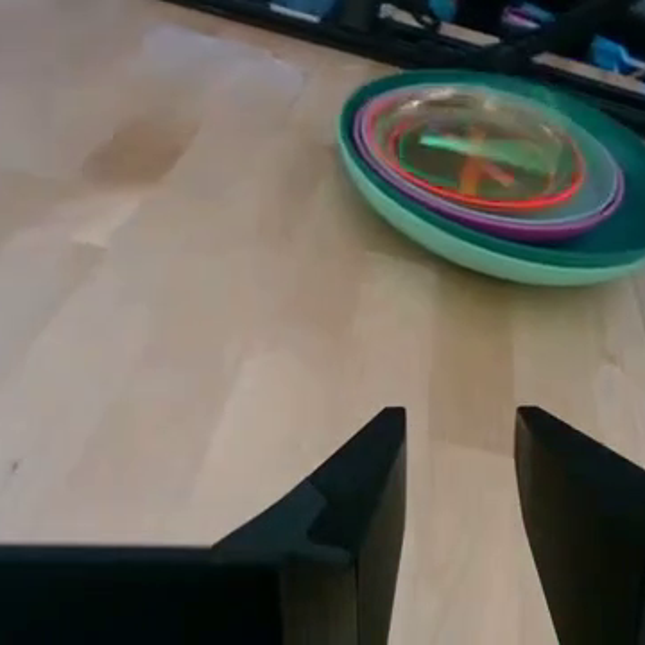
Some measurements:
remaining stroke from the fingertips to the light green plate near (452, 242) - 24.1 centimetres
